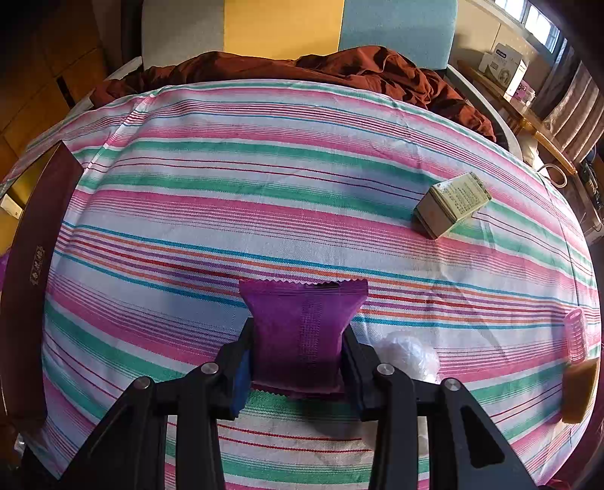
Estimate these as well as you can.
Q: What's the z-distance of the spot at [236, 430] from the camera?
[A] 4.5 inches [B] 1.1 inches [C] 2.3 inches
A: A
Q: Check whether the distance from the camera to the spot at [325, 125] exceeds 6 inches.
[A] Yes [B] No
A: A
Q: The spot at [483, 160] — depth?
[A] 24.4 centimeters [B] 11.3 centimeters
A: A
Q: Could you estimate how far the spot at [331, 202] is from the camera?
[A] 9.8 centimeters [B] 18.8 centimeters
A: B
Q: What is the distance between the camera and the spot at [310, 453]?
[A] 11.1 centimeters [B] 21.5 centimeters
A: A
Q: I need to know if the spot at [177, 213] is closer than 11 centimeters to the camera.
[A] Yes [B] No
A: B
